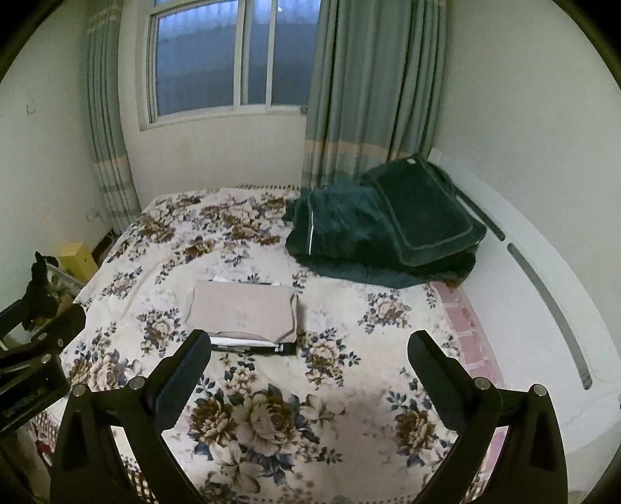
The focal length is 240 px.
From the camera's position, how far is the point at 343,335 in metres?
0.737

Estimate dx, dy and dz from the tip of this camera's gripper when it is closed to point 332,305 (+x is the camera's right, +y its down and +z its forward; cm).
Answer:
(9.0, 12.1, 69.1)

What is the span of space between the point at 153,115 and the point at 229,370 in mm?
1950

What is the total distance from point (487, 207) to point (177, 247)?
142.5cm

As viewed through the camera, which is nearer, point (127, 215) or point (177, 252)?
point (177, 252)

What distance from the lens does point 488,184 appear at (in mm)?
809

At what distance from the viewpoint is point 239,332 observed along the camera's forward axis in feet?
1.823

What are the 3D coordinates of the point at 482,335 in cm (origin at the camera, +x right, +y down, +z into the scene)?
(70.4, 30.2, 72.8)

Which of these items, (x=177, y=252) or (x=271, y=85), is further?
(x=271, y=85)

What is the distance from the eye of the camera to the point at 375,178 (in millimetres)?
1078

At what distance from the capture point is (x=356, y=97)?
118.6 cm

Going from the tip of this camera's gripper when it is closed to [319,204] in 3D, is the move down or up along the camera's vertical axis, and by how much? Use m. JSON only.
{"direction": "up", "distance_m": 0.268}

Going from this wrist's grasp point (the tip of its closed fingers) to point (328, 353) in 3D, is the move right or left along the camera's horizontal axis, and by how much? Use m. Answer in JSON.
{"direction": "right", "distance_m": 0.067}

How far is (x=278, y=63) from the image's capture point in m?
1.180

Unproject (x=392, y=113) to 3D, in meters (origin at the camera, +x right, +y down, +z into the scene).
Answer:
(0.535, -0.917, 1.209)

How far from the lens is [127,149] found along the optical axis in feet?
4.605

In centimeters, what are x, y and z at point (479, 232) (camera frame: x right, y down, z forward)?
(66.5, -10.7, 73.4)

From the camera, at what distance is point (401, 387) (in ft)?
1.952

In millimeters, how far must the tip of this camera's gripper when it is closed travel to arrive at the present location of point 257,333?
474

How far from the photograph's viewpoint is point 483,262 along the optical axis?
2.709 feet

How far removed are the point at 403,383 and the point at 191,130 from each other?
1.900 meters

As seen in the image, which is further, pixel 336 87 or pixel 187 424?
pixel 336 87

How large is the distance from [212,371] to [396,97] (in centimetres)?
164.7

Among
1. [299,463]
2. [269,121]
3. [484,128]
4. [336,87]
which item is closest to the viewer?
[299,463]

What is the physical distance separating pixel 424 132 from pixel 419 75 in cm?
40.5

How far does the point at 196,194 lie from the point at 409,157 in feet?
4.197

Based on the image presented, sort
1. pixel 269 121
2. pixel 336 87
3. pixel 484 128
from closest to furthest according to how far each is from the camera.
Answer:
1. pixel 484 128
2. pixel 336 87
3. pixel 269 121
